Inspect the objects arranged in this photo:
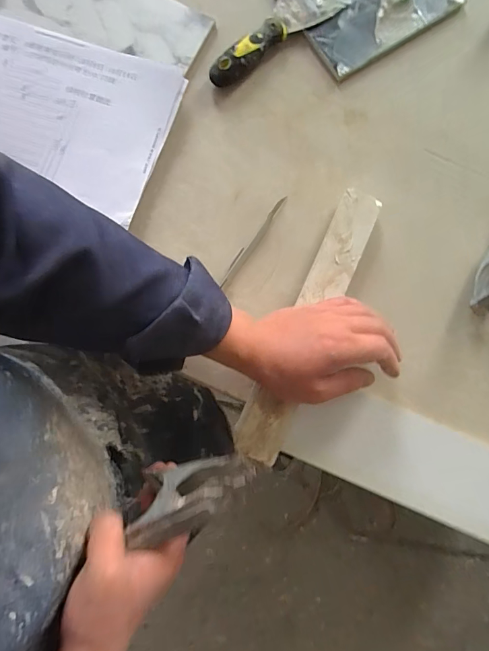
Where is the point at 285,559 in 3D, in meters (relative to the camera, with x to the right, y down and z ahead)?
(0.133, 0.744, 1.299)

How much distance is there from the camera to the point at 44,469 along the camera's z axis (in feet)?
1.00

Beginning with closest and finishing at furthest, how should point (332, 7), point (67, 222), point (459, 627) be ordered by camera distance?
point (67, 222) < point (332, 7) < point (459, 627)

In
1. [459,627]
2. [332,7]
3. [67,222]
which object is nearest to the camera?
[67,222]

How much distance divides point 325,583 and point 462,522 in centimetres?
109.9

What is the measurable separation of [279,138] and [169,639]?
5.054ft

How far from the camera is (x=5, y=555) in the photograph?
0.26m

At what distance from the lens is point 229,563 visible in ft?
4.23

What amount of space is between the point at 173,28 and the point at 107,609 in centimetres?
57.9

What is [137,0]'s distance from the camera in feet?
1.46

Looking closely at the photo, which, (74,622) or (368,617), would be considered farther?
(368,617)

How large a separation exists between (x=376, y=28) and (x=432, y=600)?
1.56 metres

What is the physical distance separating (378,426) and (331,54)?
0.43 metres

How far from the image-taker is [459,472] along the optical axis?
412 mm

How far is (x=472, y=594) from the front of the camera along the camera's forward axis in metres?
1.29

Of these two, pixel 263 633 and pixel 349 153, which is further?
pixel 263 633

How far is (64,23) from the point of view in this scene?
1.450 ft

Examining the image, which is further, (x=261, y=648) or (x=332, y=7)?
(x=261, y=648)

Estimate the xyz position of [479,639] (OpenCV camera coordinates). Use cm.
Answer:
(74.3, 98.2, 128.2)

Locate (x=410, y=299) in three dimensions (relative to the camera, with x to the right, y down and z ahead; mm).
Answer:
(192, -32, 436)

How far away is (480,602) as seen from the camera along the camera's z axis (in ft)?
4.21

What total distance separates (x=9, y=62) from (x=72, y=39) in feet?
0.26

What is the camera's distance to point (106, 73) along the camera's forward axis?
1.405ft
